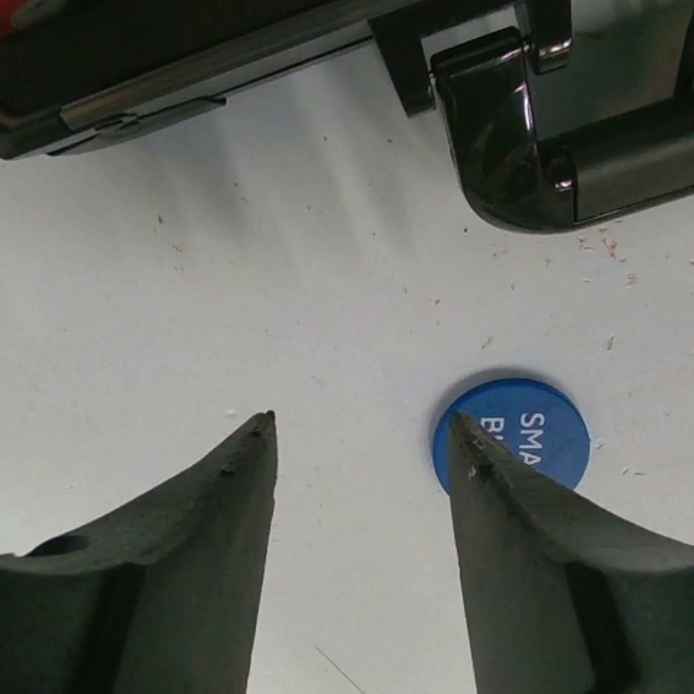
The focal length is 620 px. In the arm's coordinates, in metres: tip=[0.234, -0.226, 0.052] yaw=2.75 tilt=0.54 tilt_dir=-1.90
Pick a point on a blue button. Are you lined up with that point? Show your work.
Blue button: pixel (521, 408)
Spot straight below the gripper: (366, 363)
Error right in the picture ~ 0.047 m
Error up in the picture ~ -0.013 m
Picture right, in the arm's axes = (cos(yaw), sin(yaw)) = (cos(2.75), sin(2.75)) = (-0.924, 0.382)
Picture up, in the arm's axes = (-sin(yaw), cos(yaw)) = (-0.382, -0.924)
Move = error right * picture right + error up * picture up = 0.047 * (-0.924, 0.382) + (-0.013) * (-0.382, -0.924) = (-0.038, 0.030) m
Target = tip + move = (0.234, -0.226) + (-0.038, 0.030) = (0.196, -0.196) m
Distance to move = sqrt((-0.038)**2 + 0.030**2) = 0.048 m
Lined up (within 0.02 m)? 0.048 >= 0.02, so no
